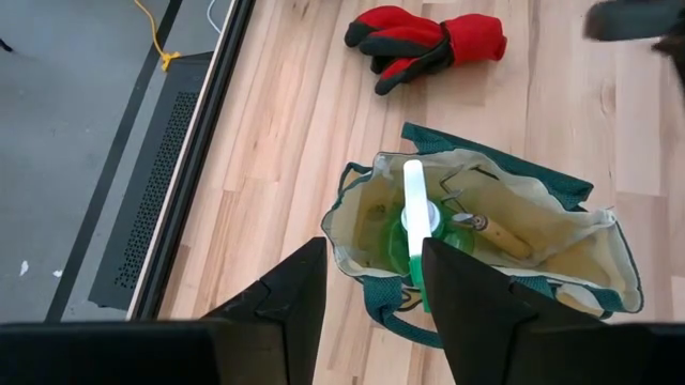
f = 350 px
In this picture, the bag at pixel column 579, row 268 is left of the gripper or right?
Answer:
Right.
would 300 millimeters of forward travel leave the gripper short of the bag
Answer:
No.
Give the vertical distance between the gripper's pointing direction and the bag in the hand-mounted camera view. Measure in mm.
Answer:
Down 71 millimeters.
